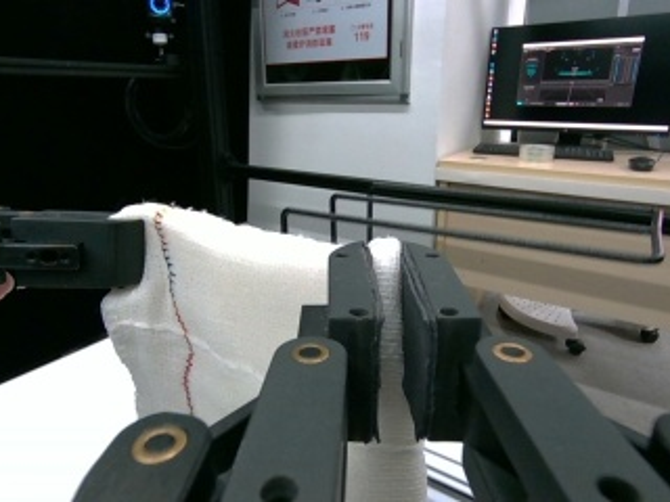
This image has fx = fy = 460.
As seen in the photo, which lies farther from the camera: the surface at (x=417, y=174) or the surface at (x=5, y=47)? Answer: The surface at (x=417, y=174).
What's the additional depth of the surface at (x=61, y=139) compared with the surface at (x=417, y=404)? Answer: Around 1.21 m.
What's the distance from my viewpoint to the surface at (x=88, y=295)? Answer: Around 1.61 m.
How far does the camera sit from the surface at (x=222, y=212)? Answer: Around 1.62 m.
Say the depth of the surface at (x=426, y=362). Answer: Around 0.08 m.
